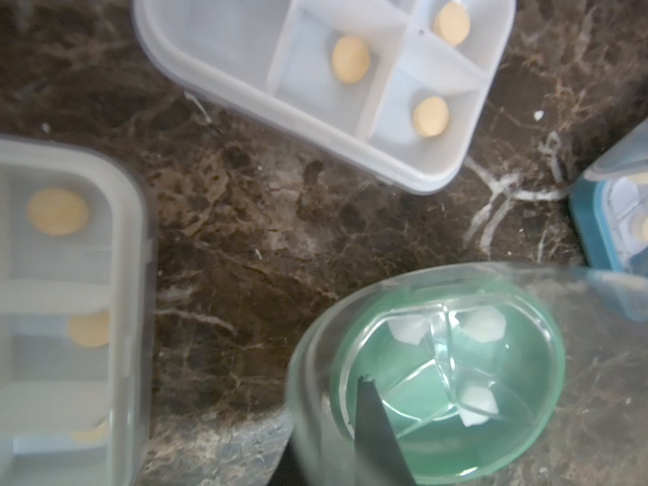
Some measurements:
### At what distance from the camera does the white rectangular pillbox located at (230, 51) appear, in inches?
2.9

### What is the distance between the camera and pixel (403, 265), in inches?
4.0

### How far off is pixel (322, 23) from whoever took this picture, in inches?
3.1

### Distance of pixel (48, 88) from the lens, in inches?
3.0

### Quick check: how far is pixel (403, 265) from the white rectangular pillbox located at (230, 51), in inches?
3.3

